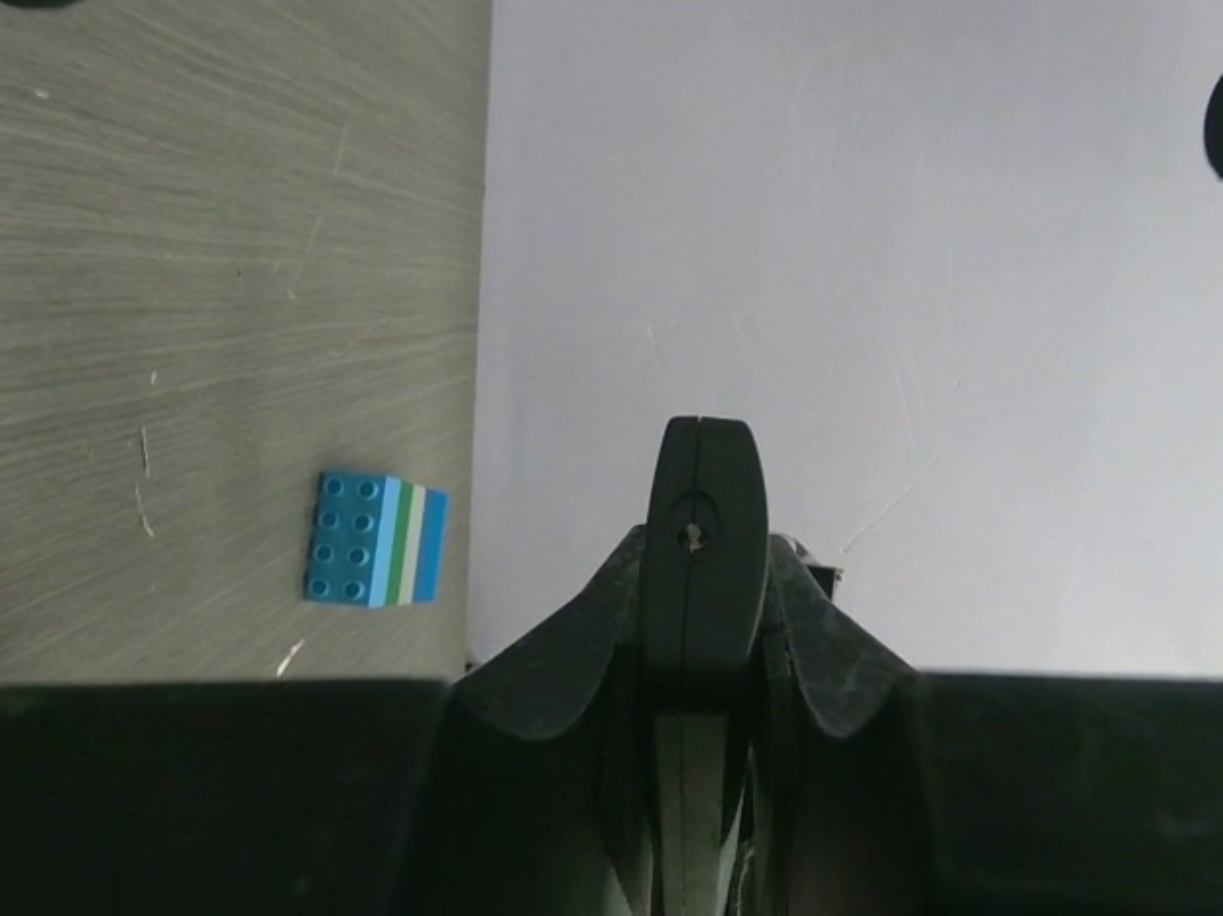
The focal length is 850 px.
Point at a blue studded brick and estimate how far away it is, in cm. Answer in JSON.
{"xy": [378, 517], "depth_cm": 41.1}
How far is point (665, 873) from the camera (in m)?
0.11
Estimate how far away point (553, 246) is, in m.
0.66
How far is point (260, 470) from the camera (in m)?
0.36
